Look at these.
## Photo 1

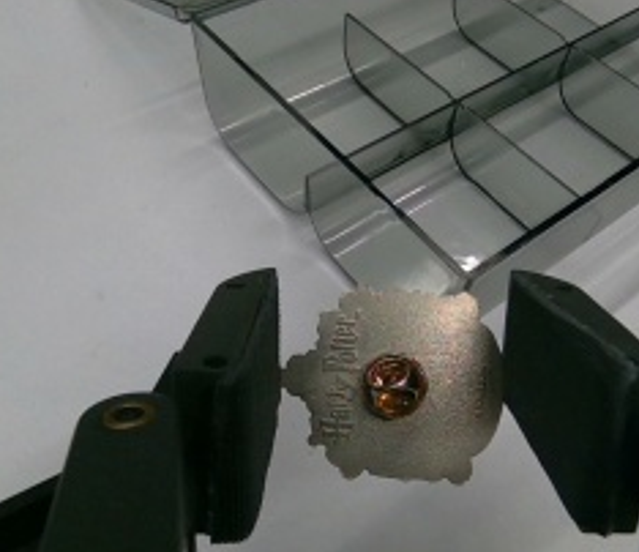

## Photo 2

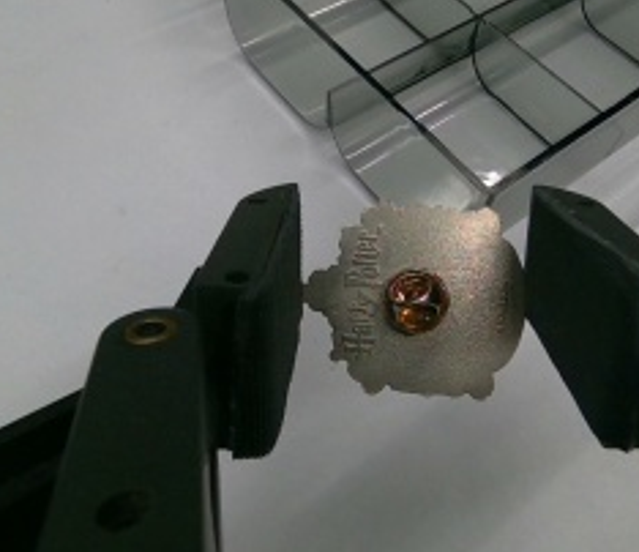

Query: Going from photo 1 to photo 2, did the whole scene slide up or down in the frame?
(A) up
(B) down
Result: A
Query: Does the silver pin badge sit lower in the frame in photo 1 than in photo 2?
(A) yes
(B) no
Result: A
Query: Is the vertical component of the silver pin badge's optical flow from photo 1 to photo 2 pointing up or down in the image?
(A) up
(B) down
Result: A
